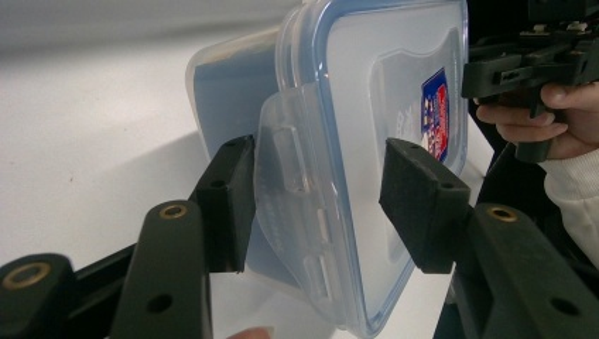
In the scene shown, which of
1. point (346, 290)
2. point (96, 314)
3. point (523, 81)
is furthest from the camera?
point (523, 81)

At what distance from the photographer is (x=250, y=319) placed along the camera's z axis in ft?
0.487

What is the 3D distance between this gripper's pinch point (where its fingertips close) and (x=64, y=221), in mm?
99

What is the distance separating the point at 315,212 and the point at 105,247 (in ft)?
0.292

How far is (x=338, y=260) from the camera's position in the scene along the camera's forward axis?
9.9cm

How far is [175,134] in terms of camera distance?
0.161 metres

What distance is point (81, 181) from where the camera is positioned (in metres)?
0.126

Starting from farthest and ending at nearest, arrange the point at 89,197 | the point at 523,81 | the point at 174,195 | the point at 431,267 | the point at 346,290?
the point at 523,81
the point at 174,195
the point at 89,197
the point at 346,290
the point at 431,267

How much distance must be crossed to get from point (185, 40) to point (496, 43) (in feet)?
0.825

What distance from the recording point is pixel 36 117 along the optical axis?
12.4cm

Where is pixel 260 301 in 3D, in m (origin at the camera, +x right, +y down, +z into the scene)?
(-0.020, 0.067, 0.155)

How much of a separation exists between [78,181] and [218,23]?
0.141 m

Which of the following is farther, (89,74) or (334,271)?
(89,74)

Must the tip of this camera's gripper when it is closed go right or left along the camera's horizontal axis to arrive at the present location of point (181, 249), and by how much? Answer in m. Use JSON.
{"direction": "left", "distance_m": 0.028}

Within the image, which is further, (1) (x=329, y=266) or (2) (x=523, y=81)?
(2) (x=523, y=81)

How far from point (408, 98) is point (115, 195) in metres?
0.143

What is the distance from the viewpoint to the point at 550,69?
194 millimetres

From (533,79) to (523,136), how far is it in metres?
0.083

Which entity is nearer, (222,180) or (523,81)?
(222,180)

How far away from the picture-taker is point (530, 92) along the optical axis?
239mm

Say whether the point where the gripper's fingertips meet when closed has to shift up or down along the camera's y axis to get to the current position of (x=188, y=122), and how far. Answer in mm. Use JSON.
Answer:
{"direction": "up", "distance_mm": 22}

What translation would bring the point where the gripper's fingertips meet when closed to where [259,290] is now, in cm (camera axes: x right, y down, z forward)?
(-2.5, 6.6, 4.9)

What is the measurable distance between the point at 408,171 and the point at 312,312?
0.389 ft

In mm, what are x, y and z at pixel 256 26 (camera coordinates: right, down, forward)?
(-34, -112, 237)

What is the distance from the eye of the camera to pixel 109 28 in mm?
160

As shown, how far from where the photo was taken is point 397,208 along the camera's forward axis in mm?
95

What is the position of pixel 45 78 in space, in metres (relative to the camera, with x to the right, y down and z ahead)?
(-0.110, -0.040, 0.132)
